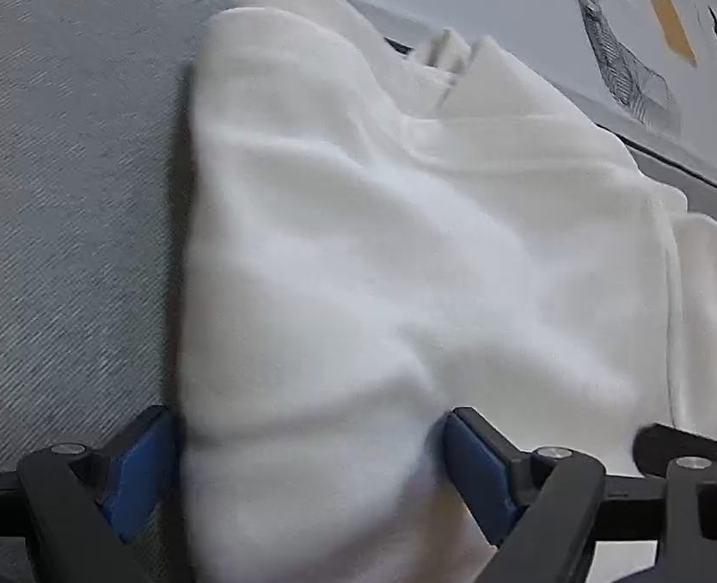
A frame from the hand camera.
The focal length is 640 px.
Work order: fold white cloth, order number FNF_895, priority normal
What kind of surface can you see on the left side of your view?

A grey, textured fabric surface

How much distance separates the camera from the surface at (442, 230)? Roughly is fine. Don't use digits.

Seven inches

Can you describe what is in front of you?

A piece of soft white cloth, folded and a little wrinkled, fills most of the view. A grey textured fabric surface is on the left, and a pale surface with a dark sketch-like print and a yellowish mark is at the top right. Your dark gripper fingers, two with blue pads, show along the bottom.

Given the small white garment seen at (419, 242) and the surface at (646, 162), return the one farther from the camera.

The surface at (646, 162)

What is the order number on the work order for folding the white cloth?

FNF_895

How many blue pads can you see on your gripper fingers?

You can see two blue pads.

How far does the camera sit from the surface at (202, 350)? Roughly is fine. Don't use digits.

Six inches

